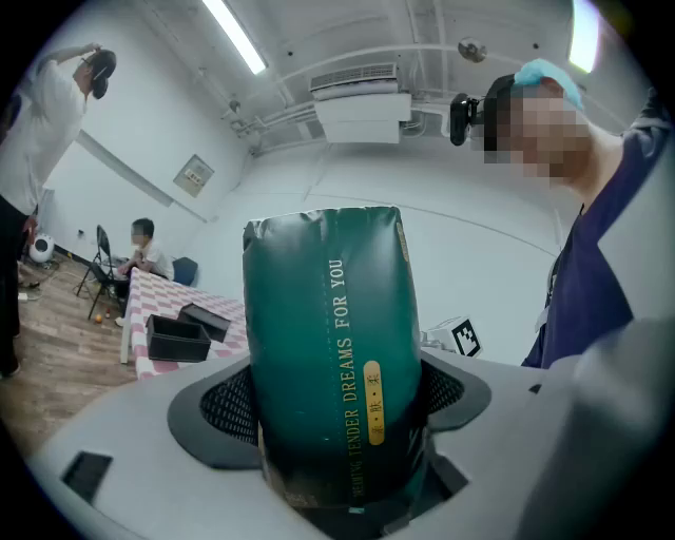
Camera distance of the packet? Use m.
0.072 meters
How far into the scene is the surface at column 428, row 290, counting from the camera? Use m.
0.848 meters
Who's closer to the camera, the surface at column 459, row 281 or the surface at column 292, row 239?
The surface at column 292, row 239
